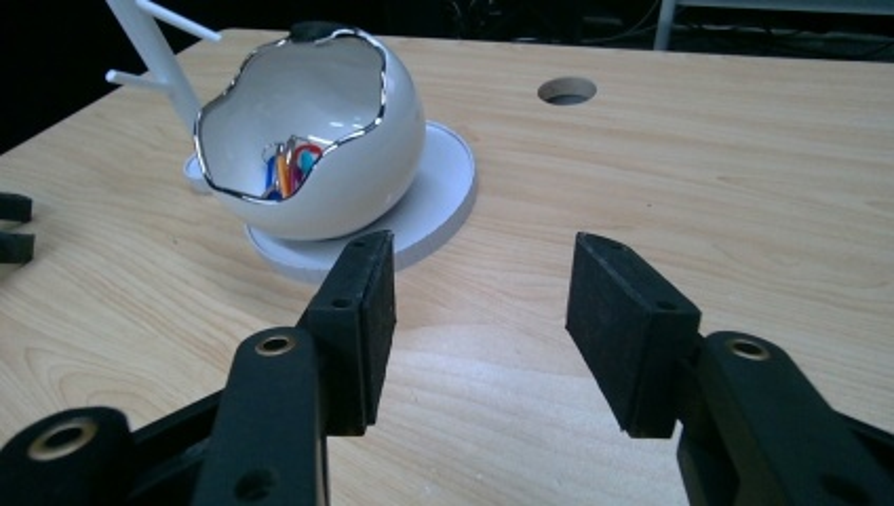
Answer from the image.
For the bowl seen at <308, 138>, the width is 12.3 cm.
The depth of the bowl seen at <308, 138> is 32.2 cm.
